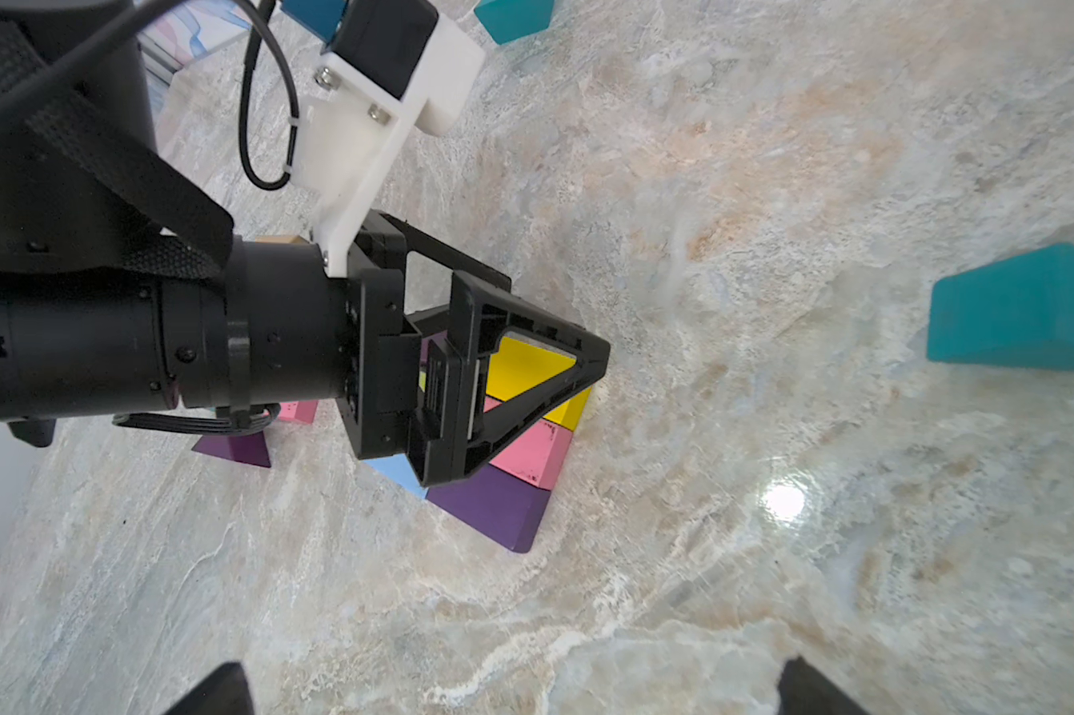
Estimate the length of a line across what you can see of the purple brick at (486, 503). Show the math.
True size ≈ 2.9 cm
Endpoints: (475, 528), (501, 470)
Size in pixels = √((501 − 475)² + (528 − 470)²) = 64 px
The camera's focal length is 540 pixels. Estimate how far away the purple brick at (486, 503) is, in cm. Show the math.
Distance from the camera = focal length × true size ÷ size in pixels = 540 × 2.9 ÷ 64 = 24.5 cm
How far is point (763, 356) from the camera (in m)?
0.229
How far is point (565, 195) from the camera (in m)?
0.309
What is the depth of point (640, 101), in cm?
29.9
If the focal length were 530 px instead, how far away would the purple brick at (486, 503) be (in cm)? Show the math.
Distance from the camera = focal length × true size ÷ size in pixels = 530 × 2.9 ÷ 64 = 24.0 cm
